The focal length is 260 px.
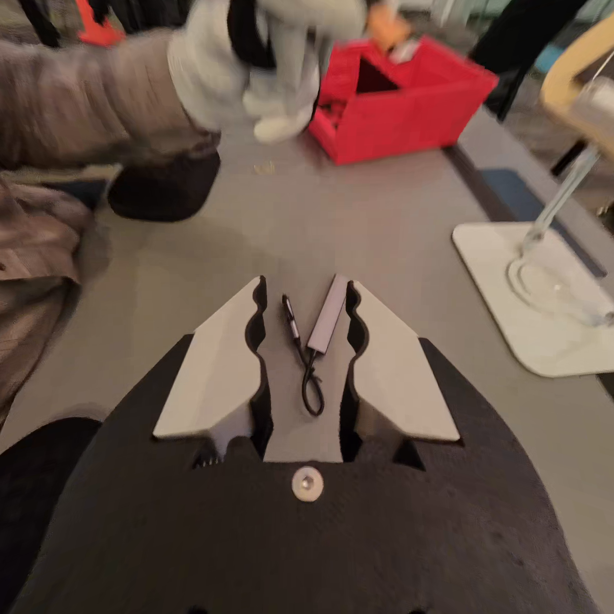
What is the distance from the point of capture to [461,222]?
39.3cm

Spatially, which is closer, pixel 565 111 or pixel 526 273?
pixel 565 111

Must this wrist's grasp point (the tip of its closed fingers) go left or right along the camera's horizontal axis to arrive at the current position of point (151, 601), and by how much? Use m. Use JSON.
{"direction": "left", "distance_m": 0.022}

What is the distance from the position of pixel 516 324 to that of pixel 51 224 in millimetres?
523

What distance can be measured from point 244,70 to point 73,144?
0.22 m

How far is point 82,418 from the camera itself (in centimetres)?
21.9

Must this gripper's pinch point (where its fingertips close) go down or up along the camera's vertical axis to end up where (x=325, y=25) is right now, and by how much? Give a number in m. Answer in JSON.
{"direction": "up", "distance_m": 0.108}

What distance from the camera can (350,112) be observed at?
36.6 centimetres

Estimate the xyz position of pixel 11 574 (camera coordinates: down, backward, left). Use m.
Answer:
(0.167, -0.161, 0.185)

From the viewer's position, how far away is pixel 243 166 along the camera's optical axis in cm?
42.7

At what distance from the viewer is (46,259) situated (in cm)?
23.5

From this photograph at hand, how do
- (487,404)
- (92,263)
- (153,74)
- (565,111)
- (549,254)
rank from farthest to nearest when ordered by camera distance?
(549,254)
(92,263)
(565,111)
(153,74)
(487,404)

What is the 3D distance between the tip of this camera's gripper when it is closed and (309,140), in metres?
0.44

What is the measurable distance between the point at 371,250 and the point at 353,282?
23.7cm

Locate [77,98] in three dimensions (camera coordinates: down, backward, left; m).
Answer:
(-0.198, -0.245, 0.219)

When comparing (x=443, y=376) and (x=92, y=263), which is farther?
(x=92, y=263)

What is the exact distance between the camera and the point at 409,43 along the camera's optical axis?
0.10 metres

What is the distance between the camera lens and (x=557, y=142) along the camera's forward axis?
2.06 metres

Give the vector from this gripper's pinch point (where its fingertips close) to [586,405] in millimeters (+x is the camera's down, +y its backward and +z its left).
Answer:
(115, -108, -283)

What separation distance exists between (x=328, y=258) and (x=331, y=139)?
20.9cm

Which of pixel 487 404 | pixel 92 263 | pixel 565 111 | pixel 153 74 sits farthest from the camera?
pixel 92 263

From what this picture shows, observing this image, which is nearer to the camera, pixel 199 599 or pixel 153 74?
pixel 199 599

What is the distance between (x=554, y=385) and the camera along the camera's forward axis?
0.884 feet

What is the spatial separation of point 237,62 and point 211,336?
0.654 feet

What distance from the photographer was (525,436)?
24.2 centimetres

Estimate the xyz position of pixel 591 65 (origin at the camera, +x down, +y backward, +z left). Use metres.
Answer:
(-0.223, -0.237, -0.262)

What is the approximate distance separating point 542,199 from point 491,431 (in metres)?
0.56
